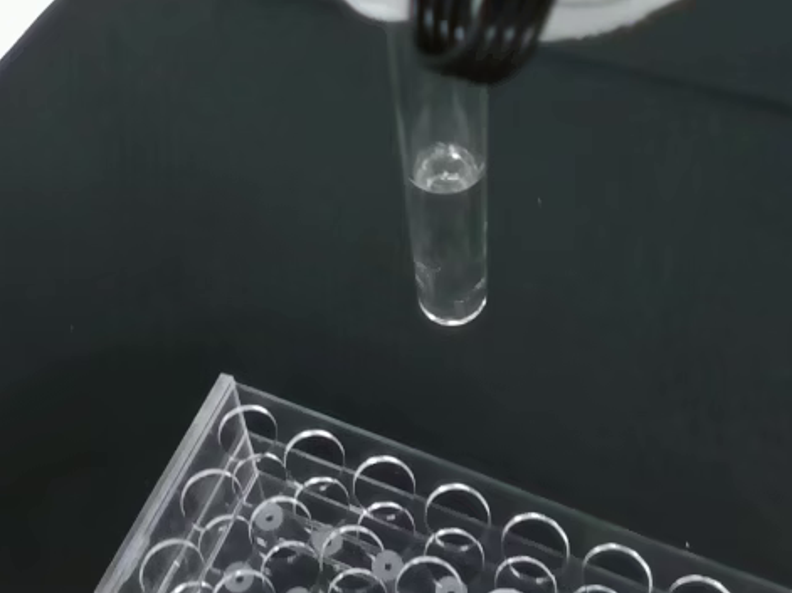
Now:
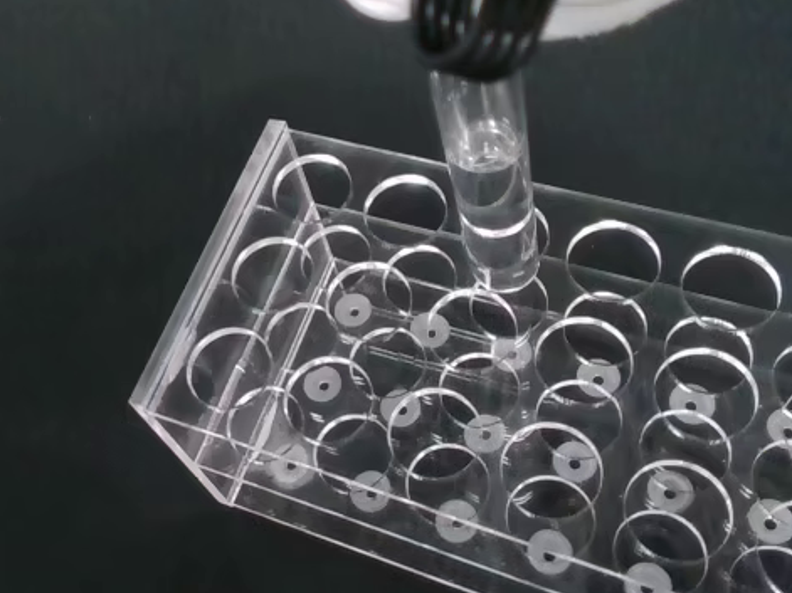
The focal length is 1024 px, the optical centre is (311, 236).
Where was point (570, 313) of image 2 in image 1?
[436, 542]
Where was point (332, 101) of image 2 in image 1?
[270, 339]
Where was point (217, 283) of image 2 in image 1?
[170, 500]
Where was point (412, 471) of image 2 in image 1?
out of view
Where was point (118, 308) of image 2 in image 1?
[77, 496]
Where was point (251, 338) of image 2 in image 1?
[188, 544]
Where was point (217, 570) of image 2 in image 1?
out of view
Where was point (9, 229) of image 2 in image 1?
out of view
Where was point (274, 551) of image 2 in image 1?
out of view
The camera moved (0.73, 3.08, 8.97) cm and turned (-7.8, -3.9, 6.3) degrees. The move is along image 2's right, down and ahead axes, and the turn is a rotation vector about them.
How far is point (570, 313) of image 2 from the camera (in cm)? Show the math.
Same point in image 1: (436, 542)
Lens distortion: small
Without the rotation = (436, 542) rotated by (7.8, 3.9, -6.3) degrees = (527, 379)
Disparity in y = 379 - 313 = 66 px
Pixels from centre = 379 - 236 = 143 px
Depth = (focal length * move down - pixels from centre * move ahead) / disparity = (1024 * 3.08 - 143 * 8.97) / 66 = (3153.92 - 1282.71) / 66 = 1871.21 / 66 = 28.4 cm
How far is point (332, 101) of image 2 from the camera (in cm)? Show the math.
Same point in image 1: (270, 339)
Lens distortion: small
Without the rotation = (270, 339) rotated by (7.8, 3.9, -6.3) degrees = (344, 199)
Disparity in y = 199 - 101 = 98 px
Pixels from centre = 199 - 236 = -37 px
Depth = (focal length * move down - pixels from centre * move ahead) / disparity = (1024 * 3.08 - (-37) * 8.97) / 98 = (3153.92 - (-331.89)) / 98 = 3485.81 / 98 = 35.6 cm
